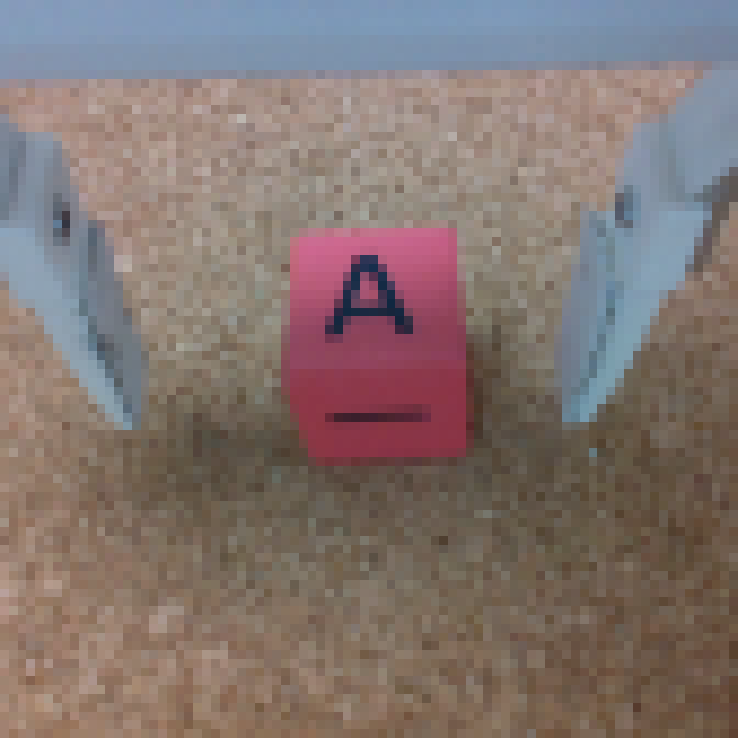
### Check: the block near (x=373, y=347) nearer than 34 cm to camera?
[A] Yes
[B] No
[A] Yes

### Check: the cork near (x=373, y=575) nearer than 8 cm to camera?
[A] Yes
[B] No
[B] No

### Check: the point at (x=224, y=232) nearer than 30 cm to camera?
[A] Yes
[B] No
[A] Yes

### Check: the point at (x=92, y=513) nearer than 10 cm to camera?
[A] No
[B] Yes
[A] No

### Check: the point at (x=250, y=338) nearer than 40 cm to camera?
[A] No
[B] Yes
[B] Yes

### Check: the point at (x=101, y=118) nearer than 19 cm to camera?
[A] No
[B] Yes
[A] No

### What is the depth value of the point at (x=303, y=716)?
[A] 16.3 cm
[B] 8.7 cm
[A] 16.3 cm

